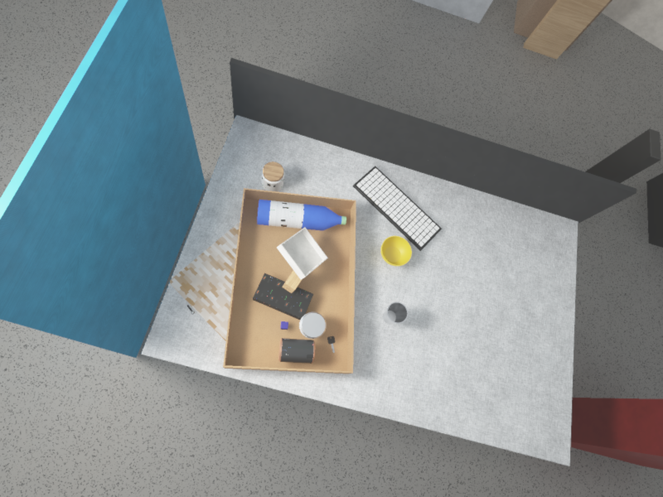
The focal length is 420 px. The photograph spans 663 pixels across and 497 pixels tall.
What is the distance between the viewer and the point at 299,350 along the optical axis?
1314 mm

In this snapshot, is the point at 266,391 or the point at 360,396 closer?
the point at 360,396

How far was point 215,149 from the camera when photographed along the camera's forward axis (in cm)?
241.5

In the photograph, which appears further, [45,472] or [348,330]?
[45,472]

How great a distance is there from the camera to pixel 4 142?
2218mm

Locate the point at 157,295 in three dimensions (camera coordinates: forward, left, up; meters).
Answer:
(2.035, 0.844, -0.227)

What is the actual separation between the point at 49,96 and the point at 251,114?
4.935ft

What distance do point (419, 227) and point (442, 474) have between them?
1293 mm

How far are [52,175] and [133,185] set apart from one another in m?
0.452

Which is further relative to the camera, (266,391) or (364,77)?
(364,77)

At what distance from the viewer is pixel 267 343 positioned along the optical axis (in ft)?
4.514

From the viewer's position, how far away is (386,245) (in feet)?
5.089

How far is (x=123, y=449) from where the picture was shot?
1868 mm

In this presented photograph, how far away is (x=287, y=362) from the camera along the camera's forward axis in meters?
1.368

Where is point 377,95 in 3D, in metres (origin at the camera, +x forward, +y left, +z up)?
(2.737, -0.299, 0.996)

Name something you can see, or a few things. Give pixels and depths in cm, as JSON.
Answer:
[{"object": "bottle", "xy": [297, 215], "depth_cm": 144.7}, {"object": "keyboard", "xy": [397, 208], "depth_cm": 160.4}, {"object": "block", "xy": [292, 282], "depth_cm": 136.3}]

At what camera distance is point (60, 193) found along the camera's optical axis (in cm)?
101.5

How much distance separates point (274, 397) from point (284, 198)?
3.457ft
